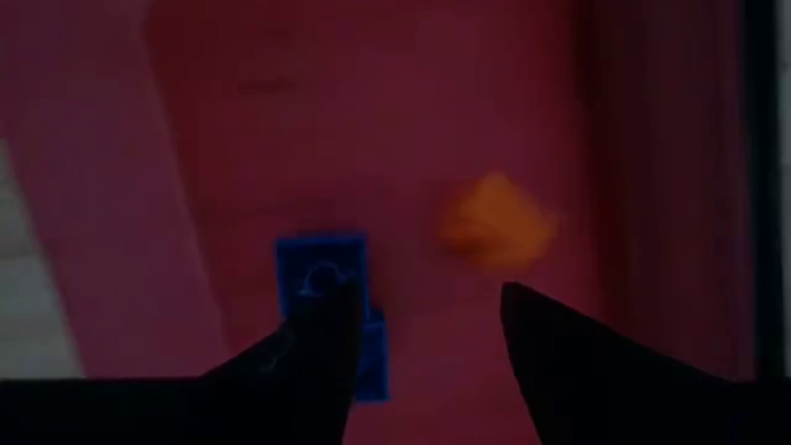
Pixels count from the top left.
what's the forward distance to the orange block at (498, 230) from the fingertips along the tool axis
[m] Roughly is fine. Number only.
0.07

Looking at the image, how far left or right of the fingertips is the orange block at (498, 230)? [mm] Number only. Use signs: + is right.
+33

